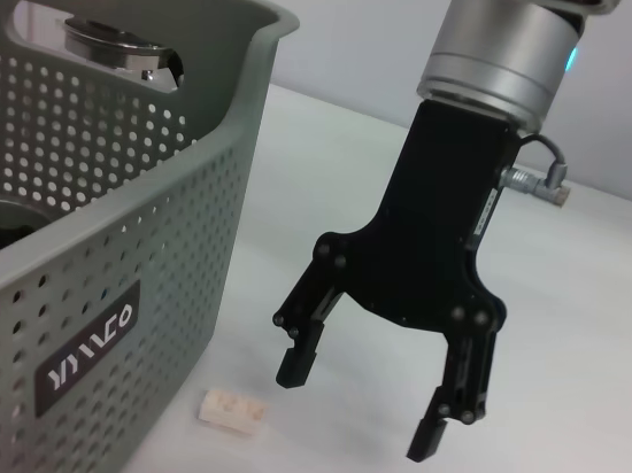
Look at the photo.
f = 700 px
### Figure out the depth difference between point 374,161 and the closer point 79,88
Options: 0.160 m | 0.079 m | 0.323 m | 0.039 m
0.323 m

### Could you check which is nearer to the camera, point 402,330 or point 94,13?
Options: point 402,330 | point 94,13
point 94,13

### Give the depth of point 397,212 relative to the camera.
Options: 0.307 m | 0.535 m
0.307 m

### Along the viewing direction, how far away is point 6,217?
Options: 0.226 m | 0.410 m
0.410 m

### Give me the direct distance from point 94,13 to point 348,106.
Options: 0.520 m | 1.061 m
0.520 m

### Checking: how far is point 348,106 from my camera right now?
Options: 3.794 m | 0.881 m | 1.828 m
0.881 m

